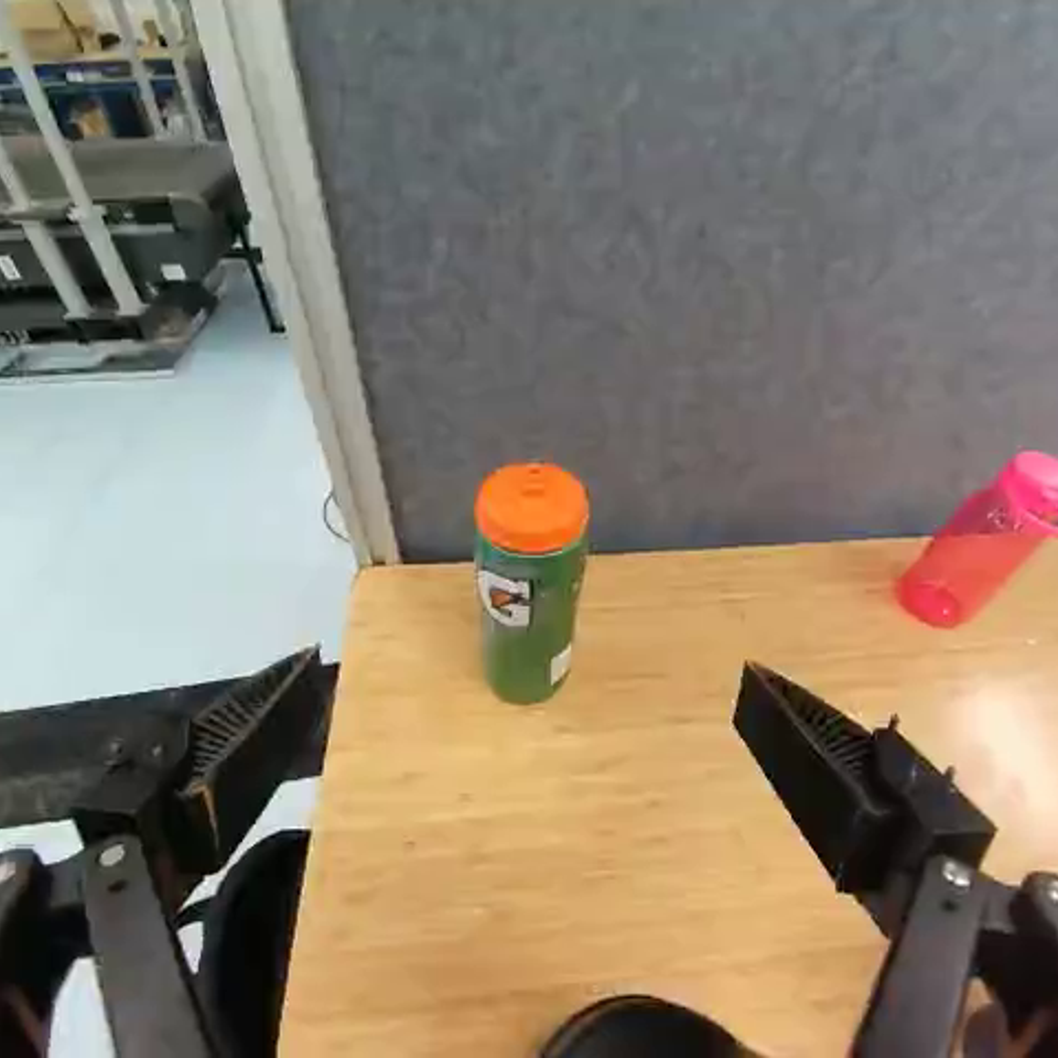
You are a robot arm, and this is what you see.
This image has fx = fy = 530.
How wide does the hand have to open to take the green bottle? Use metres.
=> The real width of the green bottle is roughly 0.068 metres.
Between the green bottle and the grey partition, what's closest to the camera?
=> Between the green bottle and the grey partition, the lens is nearest to the green bottle.
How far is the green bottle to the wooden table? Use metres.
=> A straight line from the green bottle to the wooden table would be 0.197 metres long.
